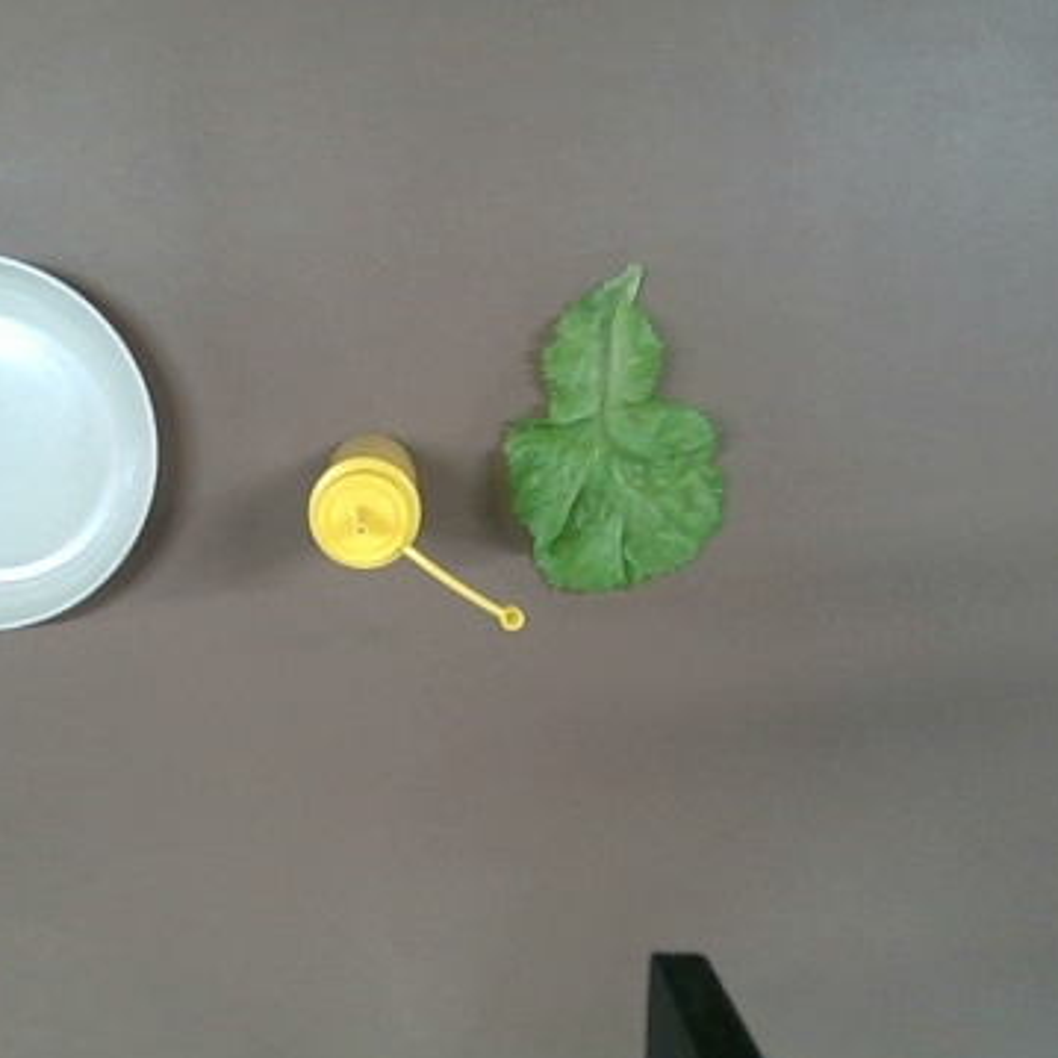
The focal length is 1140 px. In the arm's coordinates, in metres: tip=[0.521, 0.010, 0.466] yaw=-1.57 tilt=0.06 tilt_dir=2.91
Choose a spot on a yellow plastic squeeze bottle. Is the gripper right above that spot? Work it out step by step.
Yellow plastic squeeze bottle: at (363, 508)
Where the gripper would land: (383, 522)
Error right in the image ≈ -0.005 m
Error up in the image ≈ 0.027 m
Image right, in the arm's axes = (cos(yaw), sin(yaw)) = (cos(-1.57), sin(-1.57)) = (0.001, -1.000)
Image up, in the arm's axes = (-sin(yaw), cos(yaw)) = (1.000, 0.001)
Move = error right × image right + error up × image up = -0.005 × (0.001, -1.000) + 0.027 × (1.000, 0.001) = (0.027, 0.005) m
Goal = tip + move = (0.521, 0.010) + (0.027, 0.005) = (0.548, 0.015) m
Length of the move = √(0.027² + 0.005²) = 0.027 m
Lined up (within 0.02 m)? 0.027 ≥ 0.02, so no
